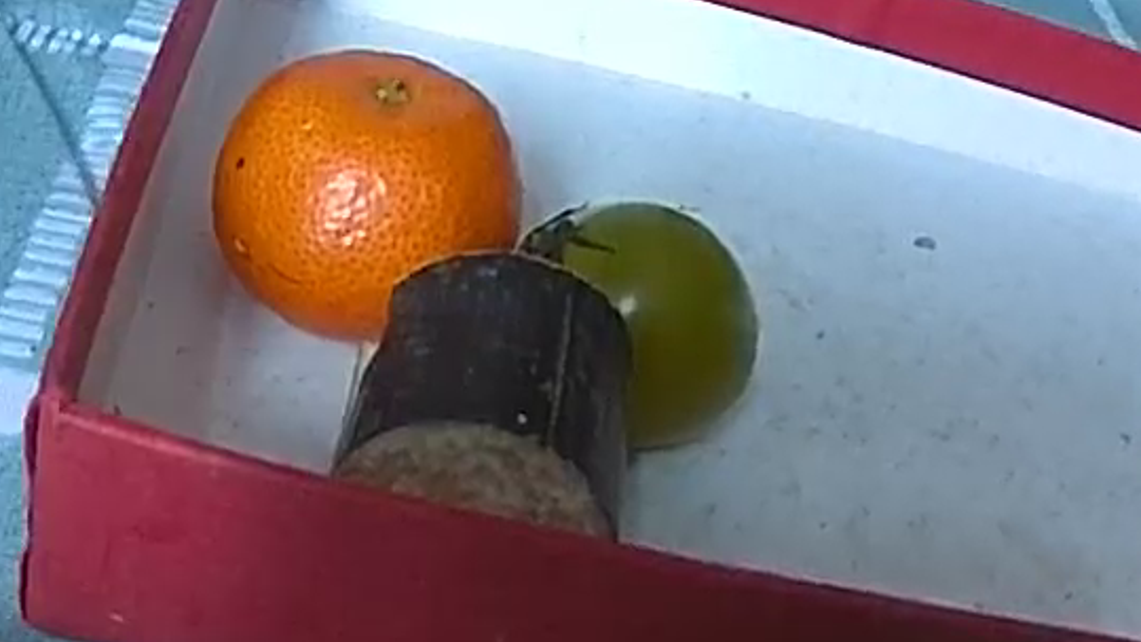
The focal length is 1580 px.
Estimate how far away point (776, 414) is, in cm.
23.9
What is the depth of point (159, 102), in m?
0.215
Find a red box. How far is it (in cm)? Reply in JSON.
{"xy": [981, 417], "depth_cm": 25.3}
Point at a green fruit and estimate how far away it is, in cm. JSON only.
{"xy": [677, 284], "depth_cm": 20.6}
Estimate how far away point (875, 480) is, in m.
0.231
